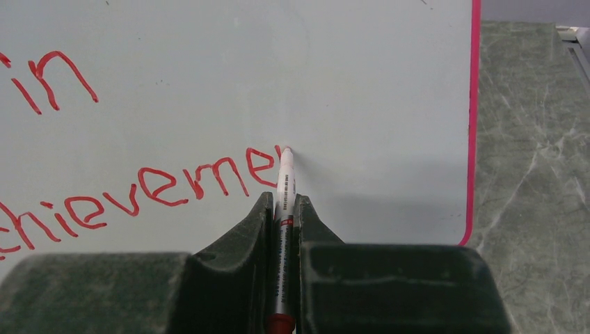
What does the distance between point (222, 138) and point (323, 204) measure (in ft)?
0.284

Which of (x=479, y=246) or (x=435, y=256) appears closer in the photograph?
(x=435, y=256)

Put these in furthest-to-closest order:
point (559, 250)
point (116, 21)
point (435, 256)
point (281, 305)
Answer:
1. point (559, 250)
2. point (116, 21)
3. point (281, 305)
4. point (435, 256)

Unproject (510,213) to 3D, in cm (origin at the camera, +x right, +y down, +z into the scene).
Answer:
(22.3, 5.1, 31.8)

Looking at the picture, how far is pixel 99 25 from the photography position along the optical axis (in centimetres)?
16.0

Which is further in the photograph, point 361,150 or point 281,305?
point 361,150

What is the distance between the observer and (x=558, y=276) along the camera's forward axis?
0.287m

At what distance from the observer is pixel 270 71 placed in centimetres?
18.3

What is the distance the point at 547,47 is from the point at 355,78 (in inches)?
17.08

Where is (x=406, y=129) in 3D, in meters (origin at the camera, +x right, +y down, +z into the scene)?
(0.074, -0.026, 0.211)

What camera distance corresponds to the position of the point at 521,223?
31.2 cm

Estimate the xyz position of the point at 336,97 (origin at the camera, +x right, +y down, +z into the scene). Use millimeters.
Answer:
(23, -44, 195)

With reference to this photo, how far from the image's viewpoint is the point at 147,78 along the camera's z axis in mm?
174

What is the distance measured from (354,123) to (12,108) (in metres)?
0.202

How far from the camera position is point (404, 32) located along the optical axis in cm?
18.6

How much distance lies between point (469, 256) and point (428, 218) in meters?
0.230

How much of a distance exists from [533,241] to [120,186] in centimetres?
37.5

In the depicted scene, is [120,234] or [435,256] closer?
[435,256]

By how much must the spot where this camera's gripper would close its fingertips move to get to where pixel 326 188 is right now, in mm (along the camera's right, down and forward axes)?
(25, -2, 70)

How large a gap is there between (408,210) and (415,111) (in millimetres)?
79

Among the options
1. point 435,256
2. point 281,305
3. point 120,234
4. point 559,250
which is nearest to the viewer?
point 435,256

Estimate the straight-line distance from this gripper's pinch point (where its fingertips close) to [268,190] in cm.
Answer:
6.6

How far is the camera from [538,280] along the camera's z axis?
0.286 m

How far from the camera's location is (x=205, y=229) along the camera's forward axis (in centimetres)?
21.6

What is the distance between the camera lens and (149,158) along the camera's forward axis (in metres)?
0.191

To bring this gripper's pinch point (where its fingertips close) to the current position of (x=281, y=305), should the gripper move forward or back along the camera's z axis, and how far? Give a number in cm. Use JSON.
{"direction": "back", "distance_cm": 6.1}

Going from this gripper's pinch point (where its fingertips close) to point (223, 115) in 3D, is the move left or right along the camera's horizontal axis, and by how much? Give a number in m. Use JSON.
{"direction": "left", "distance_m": 0.042}
